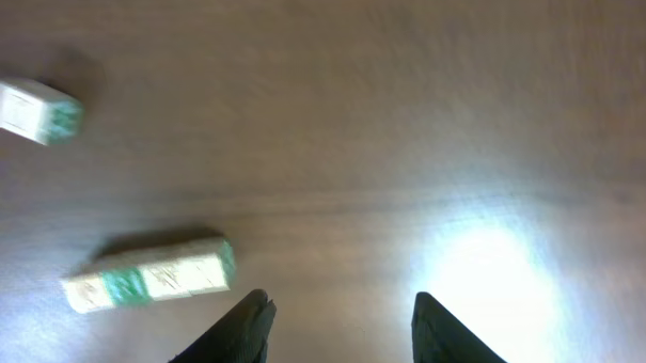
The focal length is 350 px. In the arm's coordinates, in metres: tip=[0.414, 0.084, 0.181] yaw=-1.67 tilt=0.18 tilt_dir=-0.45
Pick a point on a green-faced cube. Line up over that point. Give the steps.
Green-faced cube: at (41, 112)
Going straight down, the gripper lands at: (325, 165)
Gap right in the picture: about -0.187 m
Gap up in the picture: about 0.044 m
Picture right, in the arm's axes = (cos(yaw), sin(yaw)) = (cos(-1.67), sin(-1.67)) = (-0.099, -0.995)
Picture up, in the arm's axes = (-sin(yaw), cos(yaw)) = (0.995, -0.099)
Move = gap right * picture right + gap up * picture up = -0.187 * (-0.099, -0.995) + 0.044 * (0.995, -0.099) = (0.062, 0.182) m
New position = tip + move = (0.414, 0.084) + (0.062, 0.182) = (0.476, 0.266) m
Length of the move = sqrt(0.062^2 + 0.182^2) = 0.192 m
Already lined up (within 0.02 m)? 0.192 >= 0.02, so no
